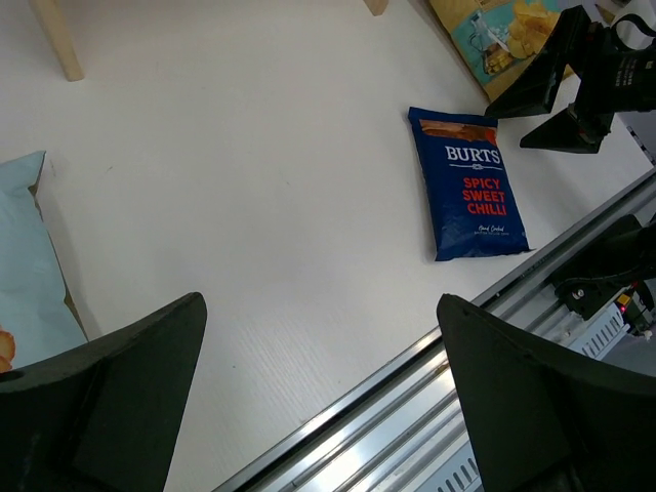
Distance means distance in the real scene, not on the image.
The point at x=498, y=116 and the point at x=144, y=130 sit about 38 cm from each other.
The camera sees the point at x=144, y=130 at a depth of 40 cm.
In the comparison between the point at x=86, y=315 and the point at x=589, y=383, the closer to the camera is the point at x=589, y=383.
